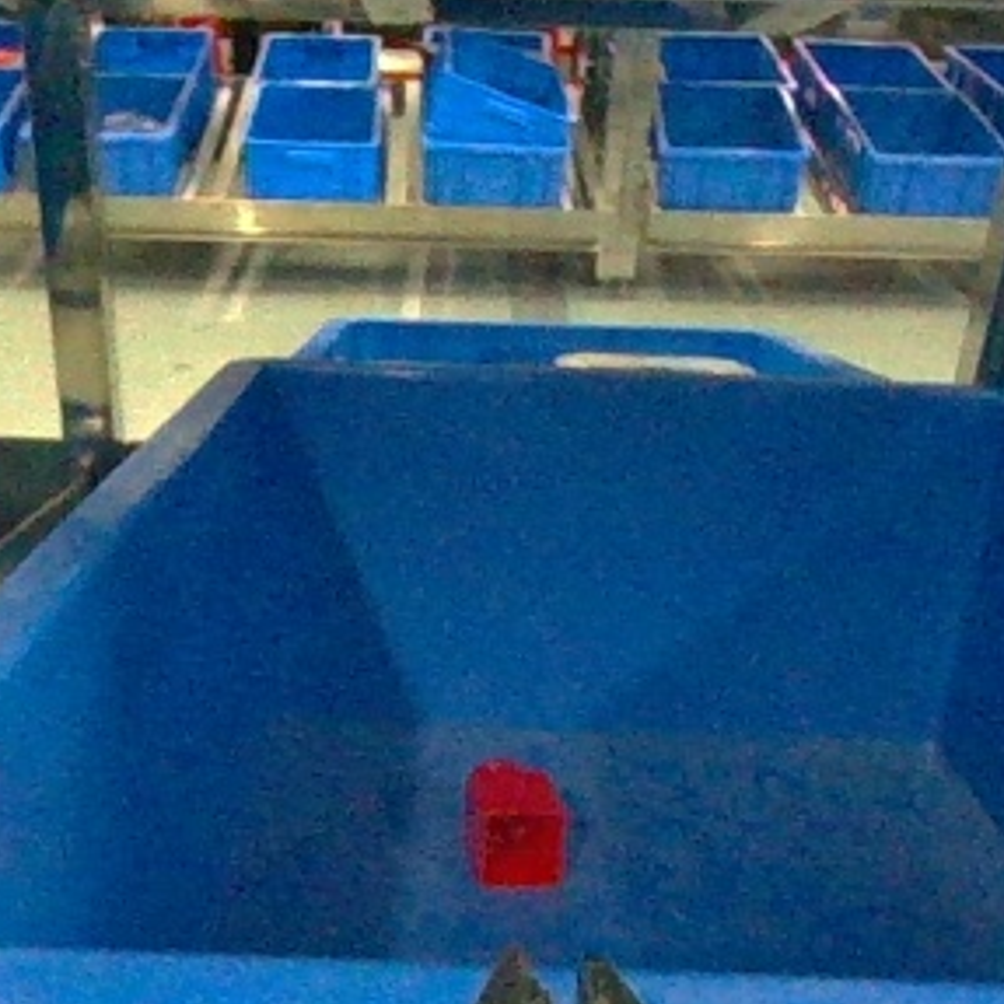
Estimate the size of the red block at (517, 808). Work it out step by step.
Real span ≈ 5.2 cm
Edge pixels: (517, 760), (517, 890)
Apparent span = 890 − 760 = 130 px
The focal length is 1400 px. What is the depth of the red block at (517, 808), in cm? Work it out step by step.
Distance = focal length × real span / apparent span = 1400 × 5.2 / 130 = 56.0 cm
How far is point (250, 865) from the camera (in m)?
0.542
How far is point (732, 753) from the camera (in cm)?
64.5
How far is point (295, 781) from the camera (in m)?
0.602
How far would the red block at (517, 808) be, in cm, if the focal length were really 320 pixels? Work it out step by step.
Distance = focal length × real span / apparent span = 320 × 5.2 / 130 = 12.8 cm
